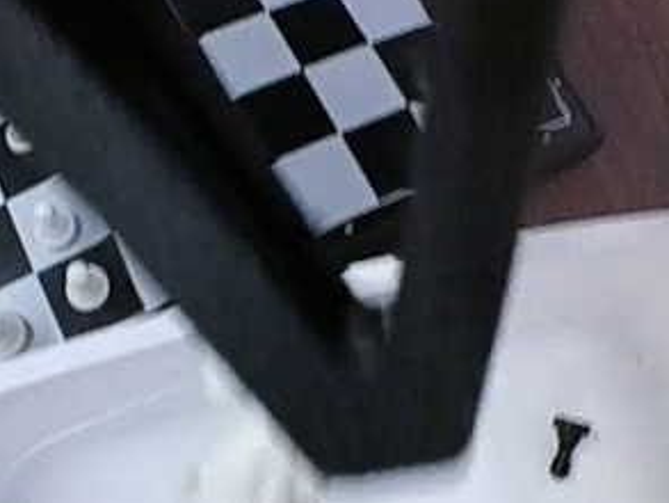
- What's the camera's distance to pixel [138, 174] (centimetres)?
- 6.0 cm
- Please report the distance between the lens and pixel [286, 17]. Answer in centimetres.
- 31.5 cm
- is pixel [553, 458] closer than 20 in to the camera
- Yes
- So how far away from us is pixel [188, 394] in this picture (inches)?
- 10.9 in
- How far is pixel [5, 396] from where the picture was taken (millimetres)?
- 198 mm
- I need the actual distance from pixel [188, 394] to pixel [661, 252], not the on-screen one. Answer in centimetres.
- 17.4 cm
